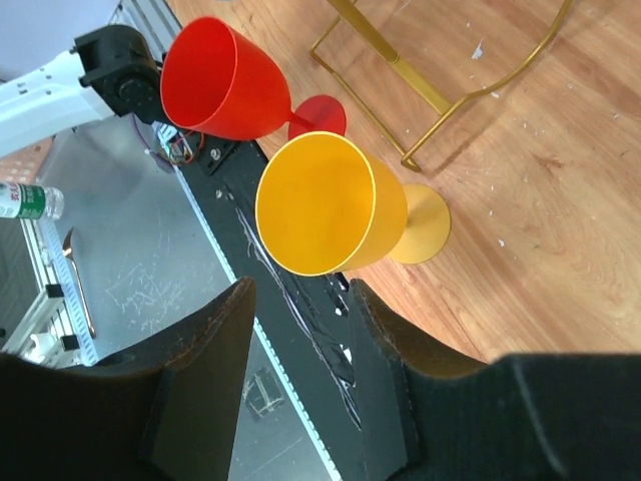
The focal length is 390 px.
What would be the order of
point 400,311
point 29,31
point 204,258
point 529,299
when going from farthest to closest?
point 29,31 > point 204,258 > point 400,311 > point 529,299

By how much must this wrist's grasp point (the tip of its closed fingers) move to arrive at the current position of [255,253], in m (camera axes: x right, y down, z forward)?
(-0.066, -0.002, 0.313)

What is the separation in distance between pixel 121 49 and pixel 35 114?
0.114 meters

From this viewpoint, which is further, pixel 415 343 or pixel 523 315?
pixel 523 315

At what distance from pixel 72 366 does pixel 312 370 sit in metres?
0.521

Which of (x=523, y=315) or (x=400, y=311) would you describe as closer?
(x=523, y=315)

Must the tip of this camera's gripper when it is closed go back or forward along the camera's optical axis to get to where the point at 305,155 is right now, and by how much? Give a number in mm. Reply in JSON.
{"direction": "forward", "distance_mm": 99}

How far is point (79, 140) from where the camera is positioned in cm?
71.9

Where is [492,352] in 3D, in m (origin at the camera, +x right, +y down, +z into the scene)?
(0.144, 0.094, 0.319)

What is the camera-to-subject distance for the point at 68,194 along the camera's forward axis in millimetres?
731

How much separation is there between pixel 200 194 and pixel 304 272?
0.338m

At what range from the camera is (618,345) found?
0.898 feet

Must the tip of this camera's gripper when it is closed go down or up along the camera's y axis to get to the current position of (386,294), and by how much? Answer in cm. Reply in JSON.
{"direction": "down", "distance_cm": 3.4}

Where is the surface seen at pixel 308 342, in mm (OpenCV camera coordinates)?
(-9, 111, 416)

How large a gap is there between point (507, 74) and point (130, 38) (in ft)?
1.251

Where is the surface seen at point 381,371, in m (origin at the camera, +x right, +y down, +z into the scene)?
(0.013, 0.027, 0.078)

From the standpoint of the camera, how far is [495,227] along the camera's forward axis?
322 mm

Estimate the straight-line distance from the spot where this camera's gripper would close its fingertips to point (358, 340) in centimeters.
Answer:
3.9

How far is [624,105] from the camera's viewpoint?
27.8 centimetres

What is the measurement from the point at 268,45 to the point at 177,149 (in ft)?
0.646

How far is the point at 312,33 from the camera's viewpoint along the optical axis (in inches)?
17.11

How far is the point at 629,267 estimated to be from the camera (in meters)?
0.272

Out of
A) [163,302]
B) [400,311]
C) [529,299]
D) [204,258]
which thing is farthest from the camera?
[163,302]

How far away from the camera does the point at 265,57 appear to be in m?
0.297

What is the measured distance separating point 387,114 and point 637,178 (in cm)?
20.7

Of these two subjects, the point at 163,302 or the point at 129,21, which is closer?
the point at 163,302

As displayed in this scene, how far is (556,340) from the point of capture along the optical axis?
295 millimetres
